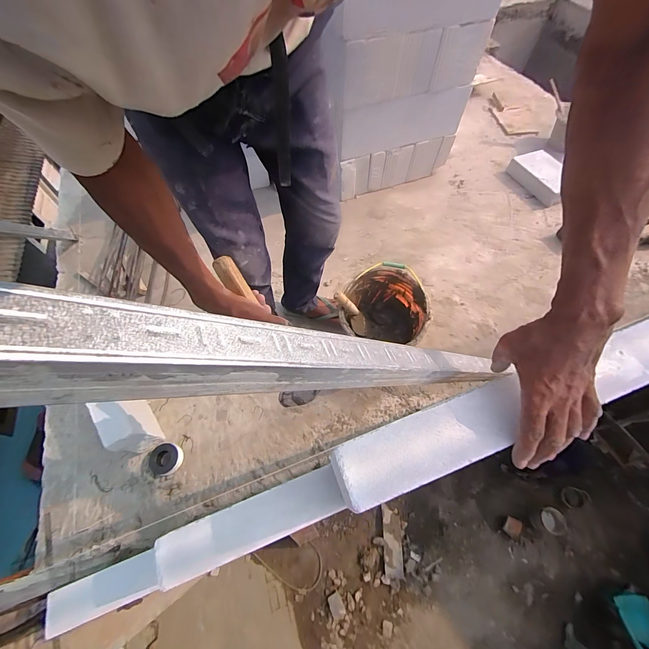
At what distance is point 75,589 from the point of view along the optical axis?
623mm

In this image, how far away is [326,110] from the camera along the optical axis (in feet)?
1.80

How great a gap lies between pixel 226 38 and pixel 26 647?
1345 mm

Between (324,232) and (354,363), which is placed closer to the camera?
(354,363)

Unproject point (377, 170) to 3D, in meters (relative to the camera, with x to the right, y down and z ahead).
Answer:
(0.247, -0.713, 1.382)

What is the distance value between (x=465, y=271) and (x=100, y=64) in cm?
131.7

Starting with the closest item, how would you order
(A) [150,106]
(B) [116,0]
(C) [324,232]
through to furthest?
(B) [116,0] < (A) [150,106] < (C) [324,232]

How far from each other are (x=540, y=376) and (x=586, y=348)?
1.98 inches

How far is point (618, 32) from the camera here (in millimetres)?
241

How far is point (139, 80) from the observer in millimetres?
199

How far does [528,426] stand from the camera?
1.111 feet

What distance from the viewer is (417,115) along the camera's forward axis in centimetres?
124.0

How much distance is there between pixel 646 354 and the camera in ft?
1.38

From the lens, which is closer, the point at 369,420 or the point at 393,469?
the point at 393,469

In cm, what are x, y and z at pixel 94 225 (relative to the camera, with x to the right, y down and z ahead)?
(-102.9, -44.5, 134.3)

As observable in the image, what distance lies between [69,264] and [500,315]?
1759mm

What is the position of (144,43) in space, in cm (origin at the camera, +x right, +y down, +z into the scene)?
(-11.1, -17.3, 18.4)

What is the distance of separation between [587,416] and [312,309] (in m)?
0.85

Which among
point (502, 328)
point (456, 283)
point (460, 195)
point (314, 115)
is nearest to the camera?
point (314, 115)

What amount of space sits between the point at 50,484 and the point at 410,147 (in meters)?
1.82

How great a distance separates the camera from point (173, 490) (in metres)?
0.90

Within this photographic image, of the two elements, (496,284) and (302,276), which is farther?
(496,284)

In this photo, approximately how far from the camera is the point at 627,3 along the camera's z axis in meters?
0.23
